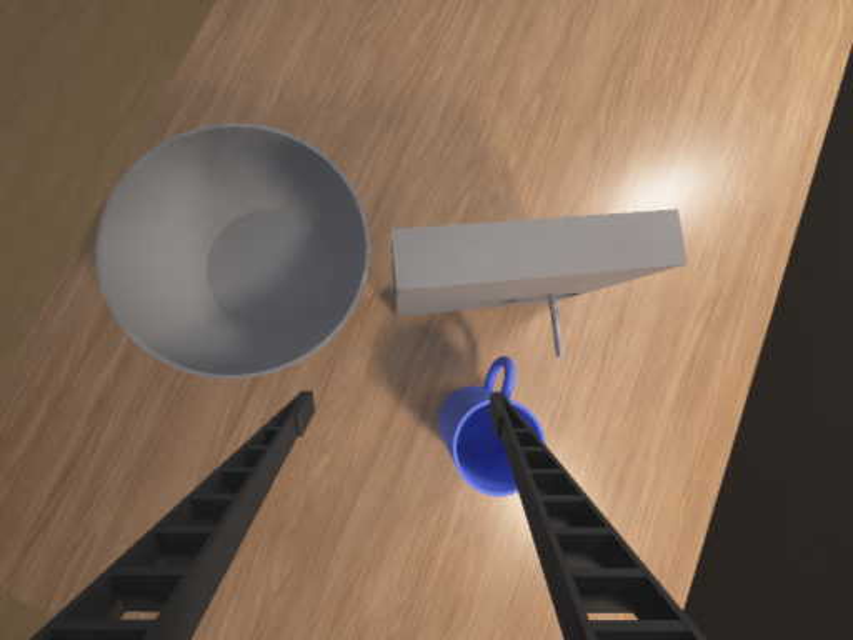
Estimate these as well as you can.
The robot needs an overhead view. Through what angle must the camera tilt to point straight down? 7 deg
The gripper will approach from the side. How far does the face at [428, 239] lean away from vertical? 90 deg
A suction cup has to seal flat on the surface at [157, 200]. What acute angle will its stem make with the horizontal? 20 deg
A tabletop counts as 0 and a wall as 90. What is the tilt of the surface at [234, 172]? 58 deg
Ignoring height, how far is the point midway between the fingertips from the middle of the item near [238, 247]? 17.5 cm
